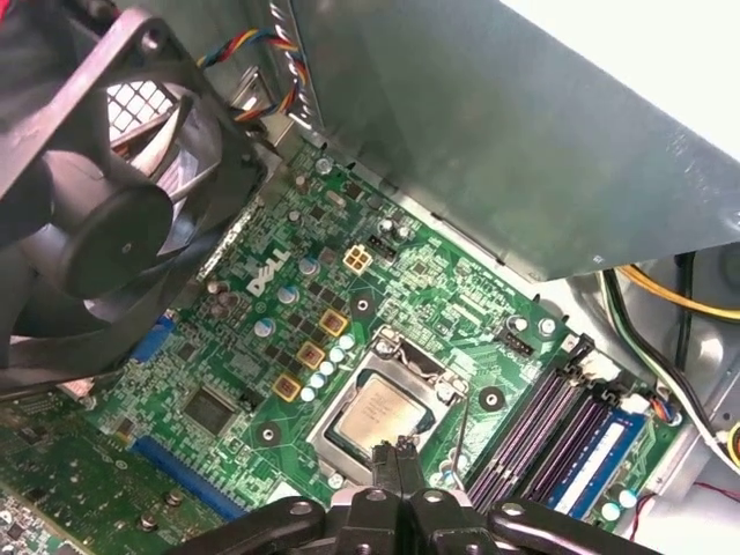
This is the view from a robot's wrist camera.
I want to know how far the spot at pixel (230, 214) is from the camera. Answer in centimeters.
Roughly 17.0 cm.

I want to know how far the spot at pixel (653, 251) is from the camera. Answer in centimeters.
Roughly 12.7 cm.

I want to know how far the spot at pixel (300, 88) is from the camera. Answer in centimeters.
Roughly 17.4 cm.

